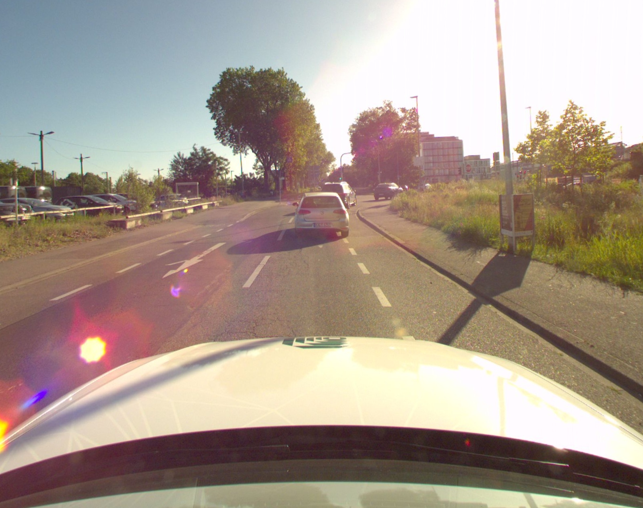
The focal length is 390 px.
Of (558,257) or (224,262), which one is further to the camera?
(224,262)

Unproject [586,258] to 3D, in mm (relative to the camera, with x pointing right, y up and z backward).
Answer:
(4448, -36, -6823)

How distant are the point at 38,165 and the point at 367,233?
40.7m

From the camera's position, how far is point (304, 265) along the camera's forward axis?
7997mm

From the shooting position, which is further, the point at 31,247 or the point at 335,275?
the point at 31,247

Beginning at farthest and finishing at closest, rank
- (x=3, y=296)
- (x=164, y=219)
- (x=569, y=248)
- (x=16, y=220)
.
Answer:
(x=164, y=219)
(x=16, y=220)
(x=569, y=248)
(x=3, y=296)

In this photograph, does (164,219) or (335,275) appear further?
(164,219)

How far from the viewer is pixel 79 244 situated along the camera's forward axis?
12859mm

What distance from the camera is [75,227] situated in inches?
605

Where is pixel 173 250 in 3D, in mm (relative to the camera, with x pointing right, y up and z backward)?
(-4154, 119, -10938)

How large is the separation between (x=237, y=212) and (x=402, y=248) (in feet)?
58.9

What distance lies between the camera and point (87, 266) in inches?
362

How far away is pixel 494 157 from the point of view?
5464 cm

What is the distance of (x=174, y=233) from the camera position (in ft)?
53.3

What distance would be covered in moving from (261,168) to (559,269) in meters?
68.1

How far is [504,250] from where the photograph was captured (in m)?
8.84

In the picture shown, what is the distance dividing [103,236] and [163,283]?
9.47 metres

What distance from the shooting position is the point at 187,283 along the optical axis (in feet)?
22.0

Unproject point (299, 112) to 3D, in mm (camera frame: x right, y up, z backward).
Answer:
(-3752, 23804, -63762)

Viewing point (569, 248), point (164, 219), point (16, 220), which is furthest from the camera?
point (164, 219)

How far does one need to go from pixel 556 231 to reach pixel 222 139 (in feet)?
232

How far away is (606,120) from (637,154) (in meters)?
60.2

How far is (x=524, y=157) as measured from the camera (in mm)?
30128
